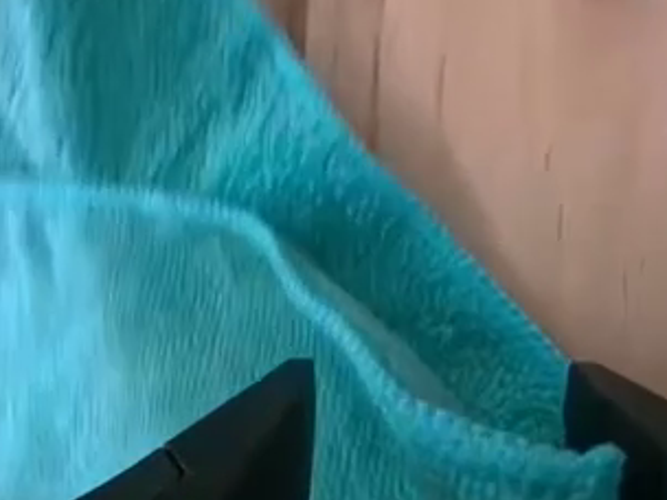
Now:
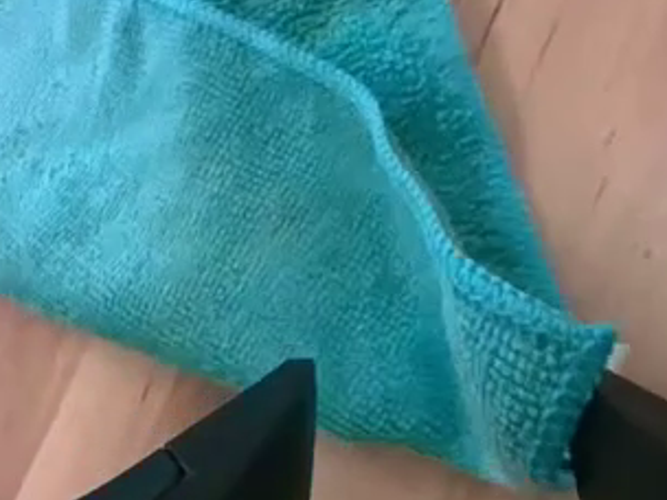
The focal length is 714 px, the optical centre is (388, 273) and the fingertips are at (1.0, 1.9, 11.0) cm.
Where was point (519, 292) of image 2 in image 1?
[495, 432]
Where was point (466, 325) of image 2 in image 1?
[438, 482]
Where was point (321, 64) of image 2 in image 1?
[209, 206]
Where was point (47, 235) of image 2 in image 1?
[26, 477]
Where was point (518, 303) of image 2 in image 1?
[497, 446]
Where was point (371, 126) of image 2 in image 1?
[273, 262]
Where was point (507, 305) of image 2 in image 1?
[484, 451]
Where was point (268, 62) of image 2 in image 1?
[162, 222]
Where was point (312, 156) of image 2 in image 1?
[241, 304]
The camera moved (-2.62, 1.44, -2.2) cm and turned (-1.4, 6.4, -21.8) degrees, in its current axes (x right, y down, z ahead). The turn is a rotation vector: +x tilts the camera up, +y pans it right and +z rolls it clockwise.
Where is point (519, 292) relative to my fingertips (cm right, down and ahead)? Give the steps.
In image 1: (495, 432)
Lens distortion: small
Without the rotation = (495, 432) rotated by (1.4, -6.4, 21.8) degrees = (354, 426)
Parallax in x = 354 - 519 = -165 px
Pixels from centre = 354 - 388 = -34 px
Depth = (focal length * move right - pixels from centre * move ahead) / parallax = (714 * (-2.62) - (-34) * (-2.2)) / (-165) = (-1870.68 - 74.8) / (-165) = -1945.48 / (-165) = 11.8 cm
Right of the camera = (x - centre x) * depth / focal length = (519 - 388) * 11.8 / 714 = 2.2 cm
Down from the camera = (y - centre y) * depth / focal length = (292 - 273) * 11.8 / 714 = 0.3 cm
Offset = (right, down, depth) - fingertips = (2.2, 0.3, 11.8) - (1.0, 1.9, 11.0) = (1.2, -1.6, 0.8) cm
Between the fingers? maybe
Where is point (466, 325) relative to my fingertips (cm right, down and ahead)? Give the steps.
In image 1: (438, 482)
Lens distortion: small
Without the rotation = (438, 482) rotated by (1.4, -6.4, 21.8) degrees = (282, 453)
Parallax in x = 282 - 466 = -184 px
Pixels from centre = 282 - 388 = -106 px
Depth = (focal length * move right - pixels from centre * move ahead) / parallax = (714 * (-2.62) - (-106) * (-2.2)) / (-184) = (-1870.68 - 233.2) / (-184) = -2103.88 / (-184) = 11.4 cm
Right of the camera = (x - centre x) * depth / focal length = (466 - 388) * 11.4 / 714 = 1.2 cm
Down from the camera = (y - centre y) * depth / focal length = (325 - 273) * 11.4 / 714 = 0.8 cm
Offset = (right, down, depth) - fingertips = (1.2, 0.8, 11.4) - (1.0, 1.9, 11.0) = (0.2, -1.1, 0.4) cm
Between the fingers? maybe
